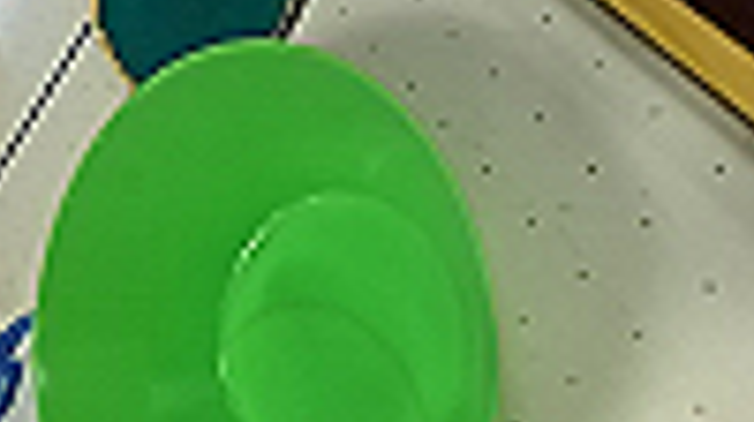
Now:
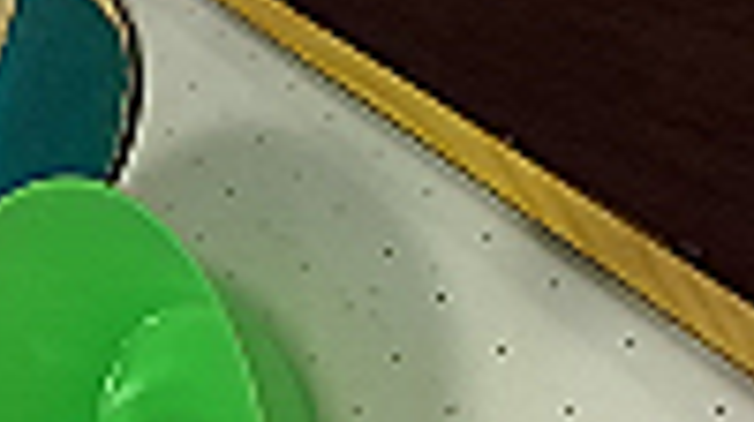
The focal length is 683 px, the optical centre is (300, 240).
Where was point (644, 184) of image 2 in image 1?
hidden
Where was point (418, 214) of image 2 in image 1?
[637, 135]
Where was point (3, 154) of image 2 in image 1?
[147, 10]
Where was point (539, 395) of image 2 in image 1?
[746, 338]
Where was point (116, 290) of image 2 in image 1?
[276, 166]
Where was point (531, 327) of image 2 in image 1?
[751, 270]
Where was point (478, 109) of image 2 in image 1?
hidden
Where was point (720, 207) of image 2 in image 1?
out of view
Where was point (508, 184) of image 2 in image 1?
out of view
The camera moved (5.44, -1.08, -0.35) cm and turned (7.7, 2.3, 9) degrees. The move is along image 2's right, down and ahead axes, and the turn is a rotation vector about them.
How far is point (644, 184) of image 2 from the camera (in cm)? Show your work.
Match in image 1: hidden, so can't triangulate
Depth by eye ≈ 86.8 cm
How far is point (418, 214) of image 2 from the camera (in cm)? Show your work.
Match in image 1: (637, 135)
Lens distortion: small
Corrected for the turn = (637, 135) rotated by (-7.7, -2.3, -9) degrees = (586, 181)
Parallax in x = 586 - 418 = 168 px
Pixels from centre = 586 - 300 = 286 px
Depth = (focal length × move right - pixels from centre × move ahead) / parallax = (683 × 5.44 - 286 × (-0.35)) / 168 = (3715.52 - (-100.1)) / 168 = 3815.62 / 168 = 22.7 cm
